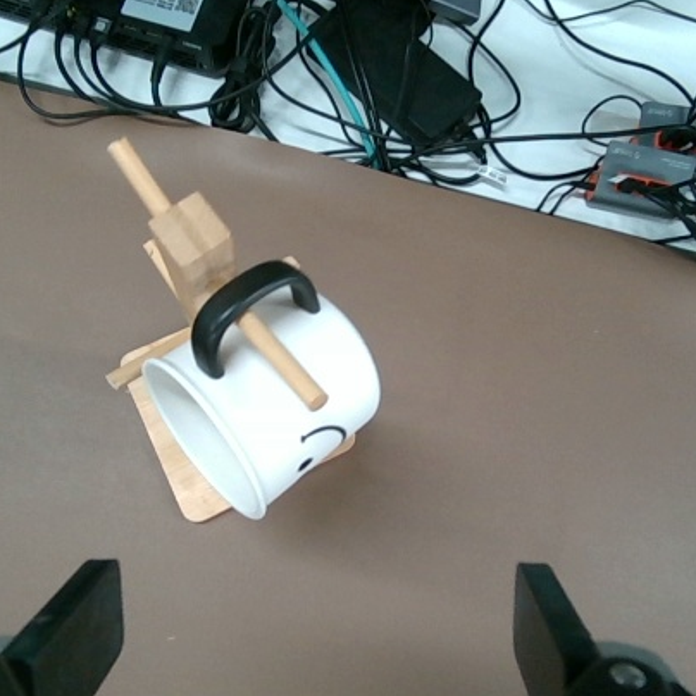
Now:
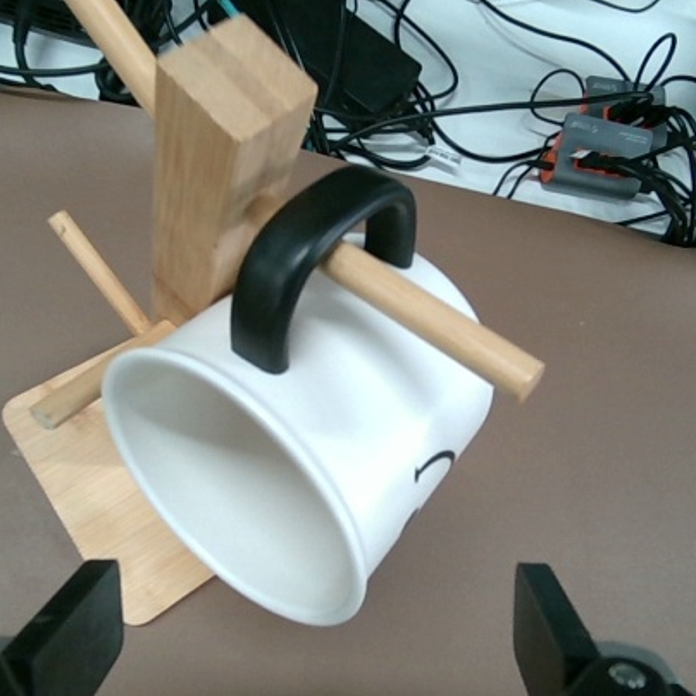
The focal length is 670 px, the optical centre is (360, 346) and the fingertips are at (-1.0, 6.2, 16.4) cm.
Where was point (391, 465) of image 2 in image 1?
[281, 434]
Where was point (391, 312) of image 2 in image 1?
[263, 354]
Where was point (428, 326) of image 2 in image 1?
[276, 366]
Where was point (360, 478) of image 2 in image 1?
[257, 440]
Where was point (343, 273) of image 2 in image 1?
[244, 329]
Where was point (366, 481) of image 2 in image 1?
[261, 442]
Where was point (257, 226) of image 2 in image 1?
[210, 294]
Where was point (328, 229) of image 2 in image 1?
[241, 302]
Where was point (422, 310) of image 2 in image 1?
[275, 357]
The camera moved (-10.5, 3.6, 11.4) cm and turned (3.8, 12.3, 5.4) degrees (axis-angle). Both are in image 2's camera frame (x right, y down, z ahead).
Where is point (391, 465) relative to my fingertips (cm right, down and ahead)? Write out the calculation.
Match in image 1: (281, 434)
Lens distortion: small
With the camera's turn undone = (281, 434) rotated by (-3.8, -12.3, -5.4) degrees = (139, 500)
Disparity in x = 139 - 391 = -252 px
Pixels from centre = 139 - 360 = -221 px
Depth = (focal length * move right - pixels from centre * move ahead) / disparity = (670 * (-10.5) - (-221) * 11.4) / (-252) = (-7035 - (-2519.4)) / (-252) = -4515.6 / (-252) = 17.9 cm
Right of the camera = (x - centre x) * depth / focal length = (391 - 360) * 17.9 / 670 = 0.8 cm
Down from the camera = (y - centre y) * depth / focal length = (465 - 346) * 17.9 / 670 = 3.2 cm
From the fingertips = (right, down, depth) - fingertips = (0.8, 3.2, 17.9) - (-1.0, 6.2, 16.4) = (1.8, -3.0, 1.5) cm
Is that point where the fingertips would close? no
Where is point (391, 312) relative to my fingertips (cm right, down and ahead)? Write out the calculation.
Match in image 1: (263, 354)
Lens distortion: small
With the camera's turn undone = (263, 354) rotated by (-3.8, -12.3, -5.4) degrees = (112, 417)
Disparity in x = 112 - 391 = -279 px
Pixels from centre = 112 - 360 = -248 px
Depth = (focal length * move right - pixels from centre * move ahead) / disparity = (670 * (-10.5) - (-248) * 11.4) / (-279) = (-7035 - (-2827.2)) / (-279) = -4207.8 / (-279) = 15.1 cm
Right of the camera = (x - centre x) * depth / focal length = (391 - 360) * 15.1 / 670 = 0.7 cm
Down from the camera = (y - centre y) * depth / focal length = (312 - 346) * 15.1 / 670 = -0.8 cm
From the fingertips = (right, down, depth) - fingertips = (0.7, -0.8, 15.1) - (-1.0, 6.2, 16.4) = (1.7, -7.0, -1.3) cm
Is that point where the fingertips would close? no
